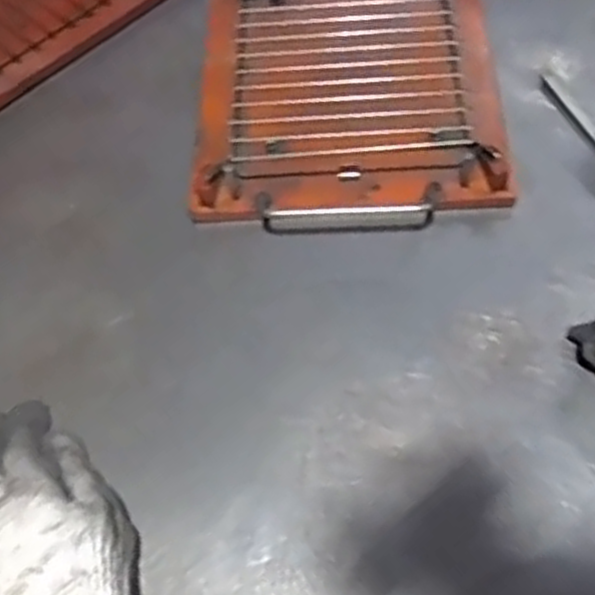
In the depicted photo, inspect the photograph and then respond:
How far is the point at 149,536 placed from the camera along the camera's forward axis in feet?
1.65

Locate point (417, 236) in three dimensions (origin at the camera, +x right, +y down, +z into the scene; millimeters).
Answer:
(90, -45, 596)

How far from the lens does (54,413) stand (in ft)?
1.80

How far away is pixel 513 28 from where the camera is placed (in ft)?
2.26

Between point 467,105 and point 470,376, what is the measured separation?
23.7cm

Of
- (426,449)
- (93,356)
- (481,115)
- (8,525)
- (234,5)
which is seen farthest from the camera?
(234,5)

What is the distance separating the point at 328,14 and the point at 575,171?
0.28 meters

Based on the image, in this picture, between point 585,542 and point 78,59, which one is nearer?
point 585,542

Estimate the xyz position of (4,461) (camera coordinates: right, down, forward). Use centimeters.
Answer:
(-17.8, 9.9, 49.5)

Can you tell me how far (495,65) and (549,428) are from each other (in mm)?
320

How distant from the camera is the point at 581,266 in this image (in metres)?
0.57

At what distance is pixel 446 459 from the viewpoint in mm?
508

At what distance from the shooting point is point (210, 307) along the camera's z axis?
57.5 centimetres

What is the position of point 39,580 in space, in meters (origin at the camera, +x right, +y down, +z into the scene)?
(-0.141, 0.154, 0.448)

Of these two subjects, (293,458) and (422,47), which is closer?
(293,458)

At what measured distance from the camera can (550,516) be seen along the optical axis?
485 millimetres

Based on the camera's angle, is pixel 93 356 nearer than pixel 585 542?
No

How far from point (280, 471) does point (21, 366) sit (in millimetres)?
203

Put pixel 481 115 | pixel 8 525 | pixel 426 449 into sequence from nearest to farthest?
pixel 8 525
pixel 426 449
pixel 481 115

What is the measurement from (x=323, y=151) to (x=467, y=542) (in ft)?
1.03

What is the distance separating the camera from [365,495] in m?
0.50

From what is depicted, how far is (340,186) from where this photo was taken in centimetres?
61.4

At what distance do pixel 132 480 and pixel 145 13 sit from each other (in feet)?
1.50
